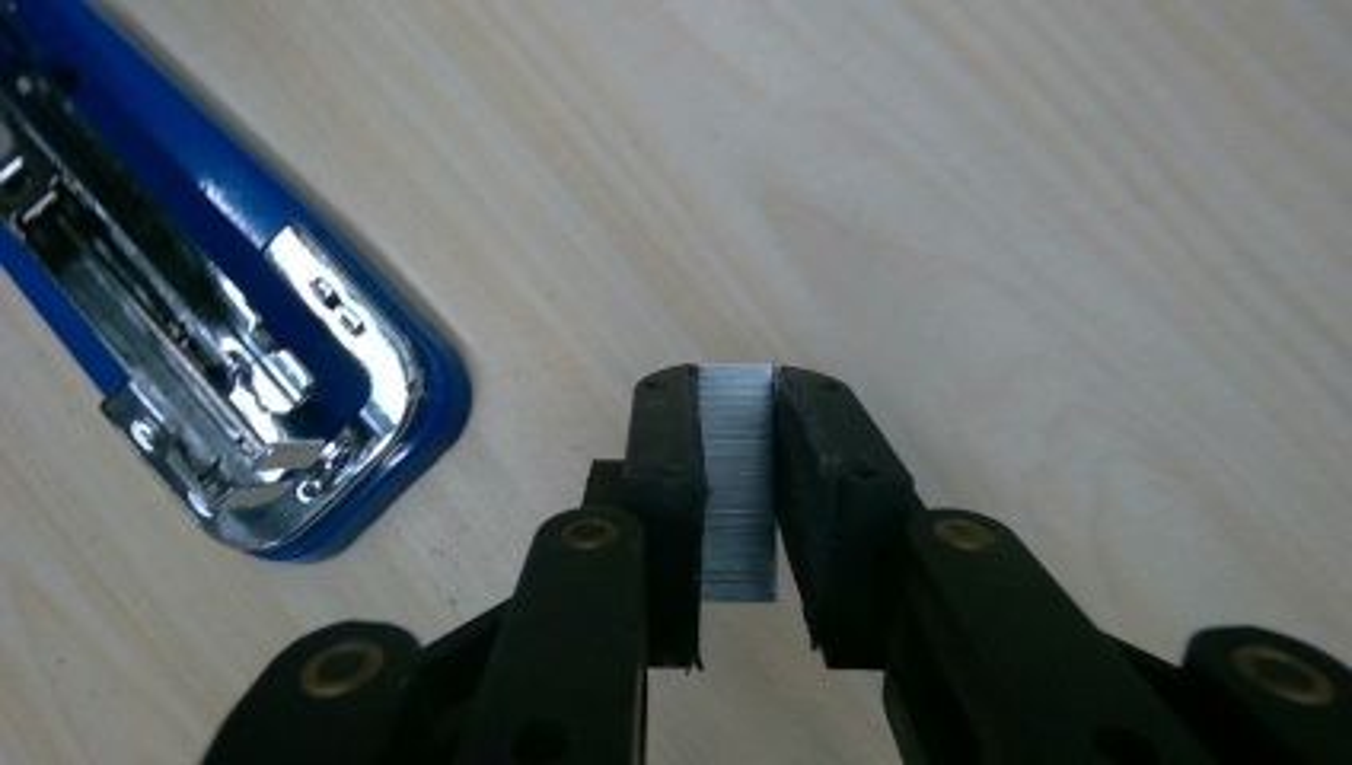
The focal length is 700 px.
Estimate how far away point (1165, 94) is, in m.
0.143
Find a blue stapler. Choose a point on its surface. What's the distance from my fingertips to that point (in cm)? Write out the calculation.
Where the fingertips would meet: at (729, 422), depth: about 11.2 cm
Blue stapler: at (285, 384), depth: about 13.0 cm
Forward = object depth - fingertip depth = 13.0 - 11.2 = 1.8 cm
Right of the fingertips: about -8.2 cm
Down from the fingertips: about -0.6 cm
Distance = sqrt(forward^2 + right^2 + down^2) = sqrt(1.8^2 + (-8.2)^2 + (-0.6)^2) = 8.4 cm
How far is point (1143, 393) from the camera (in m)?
0.139
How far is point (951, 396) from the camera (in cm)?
14.1
